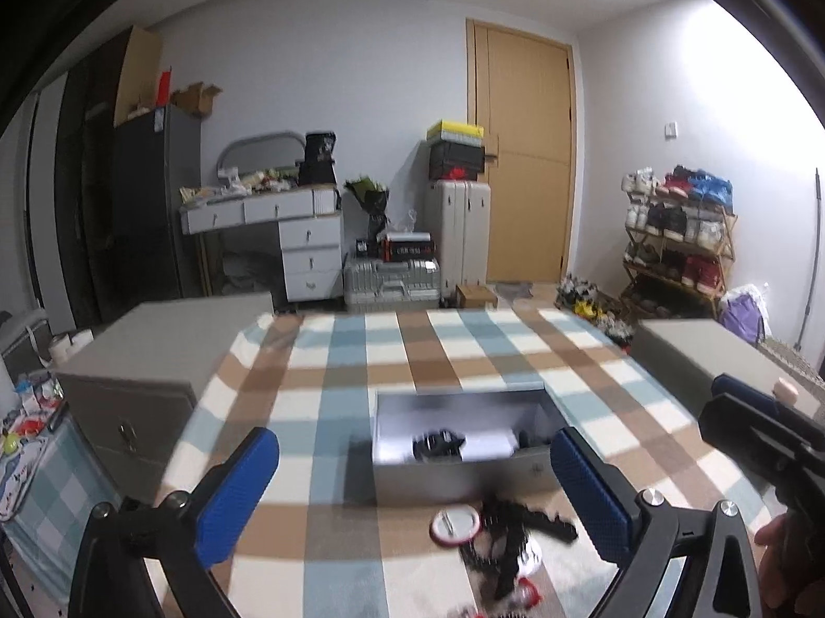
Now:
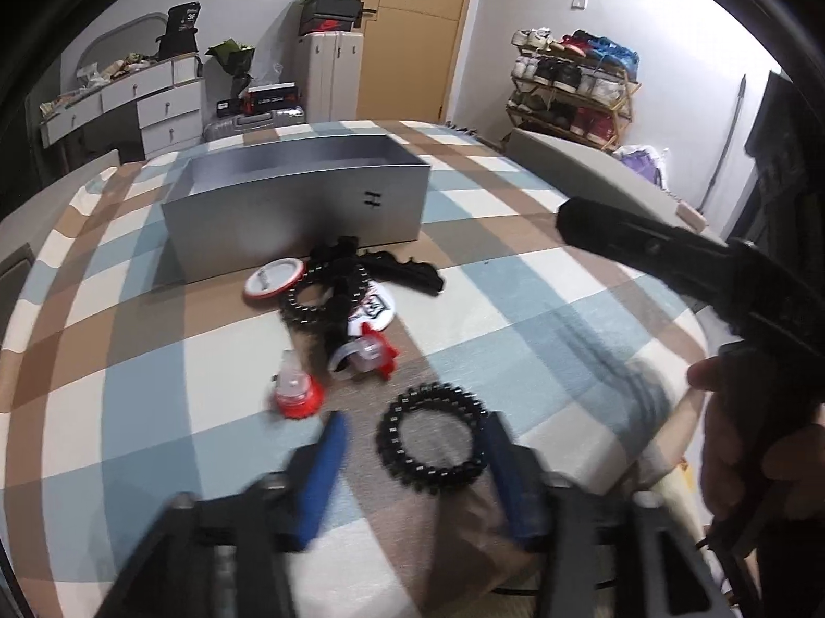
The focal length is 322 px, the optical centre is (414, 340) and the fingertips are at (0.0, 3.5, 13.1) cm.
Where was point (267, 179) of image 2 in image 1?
[460, 463]
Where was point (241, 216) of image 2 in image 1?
[433, 478]
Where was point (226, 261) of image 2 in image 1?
[414, 500]
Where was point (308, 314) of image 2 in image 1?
[484, 563]
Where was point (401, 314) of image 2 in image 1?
[545, 561]
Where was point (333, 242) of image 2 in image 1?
[501, 497]
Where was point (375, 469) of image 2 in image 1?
out of view
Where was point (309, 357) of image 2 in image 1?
[480, 591]
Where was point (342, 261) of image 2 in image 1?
[509, 520]
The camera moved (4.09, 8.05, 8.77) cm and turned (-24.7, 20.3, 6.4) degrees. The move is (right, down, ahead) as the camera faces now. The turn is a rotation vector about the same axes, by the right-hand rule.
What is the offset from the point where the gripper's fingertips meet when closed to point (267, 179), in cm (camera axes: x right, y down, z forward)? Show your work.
Match in image 1: (460, 463)
Lens distortion: too large to triangulate
Estimated depth ≈ 15.9 cm
Right of the camera ≈ -8.7 cm
Down from the camera ≈ -9.6 cm
From the fingertips = (right, down, depth) − fingertips = (-8.7, -9.6, 15.9) − (0.0, 3.5, 13.1) = (-8.7, -13.1, 2.8) cm
If I closed now, would that point be between the fingertips? no
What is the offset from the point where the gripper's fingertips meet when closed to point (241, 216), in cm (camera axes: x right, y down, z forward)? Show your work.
Match in image 1: (433, 478)
Lens distortion: too large to triangulate
Estimated depth ≈ 16.8 cm
Right of the camera ≈ -10.8 cm
Down from the camera ≈ -7.7 cm
From the fingertips = (right, down, depth) − fingertips = (-10.8, -7.7, 16.8) − (0.0, 3.5, 13.1) = (-10.8, -11.2, 3.7) cm
If I closed now, would that point be between the fingertips? no
